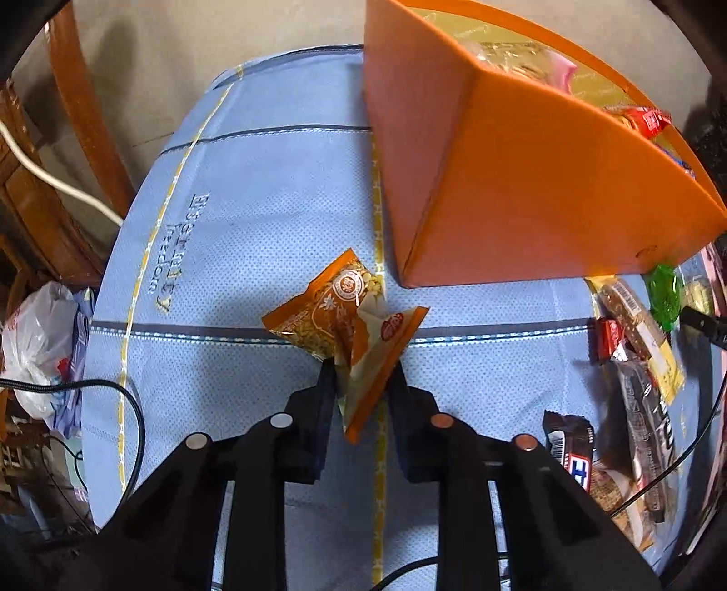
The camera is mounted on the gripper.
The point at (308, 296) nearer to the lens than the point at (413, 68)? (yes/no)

No.

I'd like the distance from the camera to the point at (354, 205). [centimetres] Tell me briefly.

Maybe 16.2 cm.

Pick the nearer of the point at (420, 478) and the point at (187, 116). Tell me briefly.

That's the point at (420, 478).

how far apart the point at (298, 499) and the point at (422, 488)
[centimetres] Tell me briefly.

Around 6.0 cm, point to point.

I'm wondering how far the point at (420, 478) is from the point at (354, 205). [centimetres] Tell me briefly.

Around 14.6 cm, point to point.

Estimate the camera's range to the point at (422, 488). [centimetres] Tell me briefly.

About 11.0 cm from the camera.

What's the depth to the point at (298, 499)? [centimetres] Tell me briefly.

Roughly 10.7 cm.

